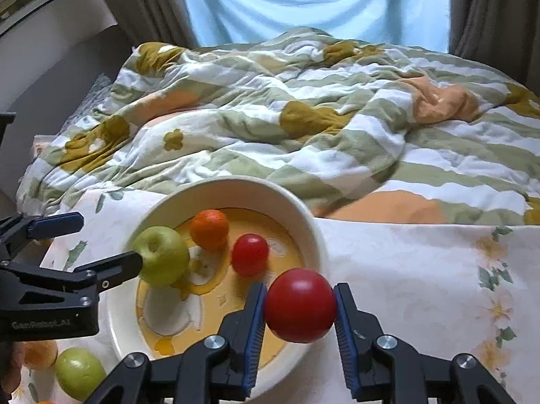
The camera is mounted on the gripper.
toward the green apple, the camera-relative depth direction for the round red fruit seen at (x=300, y=304): farther
With respect to the round red fruit seen at (x=300, y=304), the green apple is positioned to the left in the frame.
Left/right direction to push the small red tomato seen at (x=249, y=254) to the green apple: left.
Sliding the round red fruit seen at (x=300, y=304) over to the white bowl seen at (x=314, y=231) would move it in the image in this vertical direction: up.
